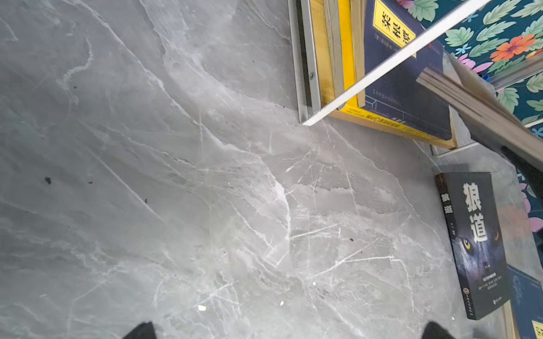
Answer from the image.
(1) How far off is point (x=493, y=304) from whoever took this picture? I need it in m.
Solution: around 0.391 m
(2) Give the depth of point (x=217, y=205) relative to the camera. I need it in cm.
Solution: around 22.4 cm
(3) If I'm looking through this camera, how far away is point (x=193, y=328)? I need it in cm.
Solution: around 19.0 cm
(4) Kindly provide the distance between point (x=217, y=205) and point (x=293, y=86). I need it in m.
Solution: around 0.157 m
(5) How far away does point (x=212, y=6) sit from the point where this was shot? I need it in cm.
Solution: around 27.6 cm
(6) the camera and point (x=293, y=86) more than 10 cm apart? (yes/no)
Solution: yes
